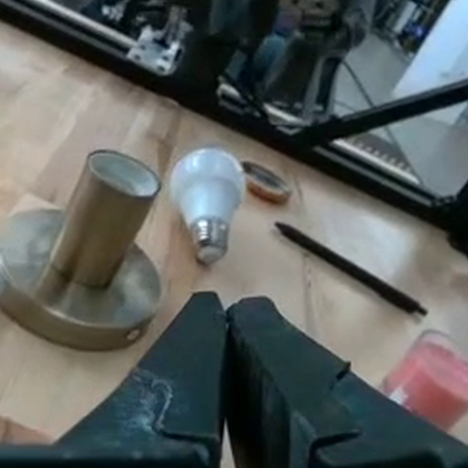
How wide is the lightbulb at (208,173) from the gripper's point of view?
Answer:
about 0.049 metres
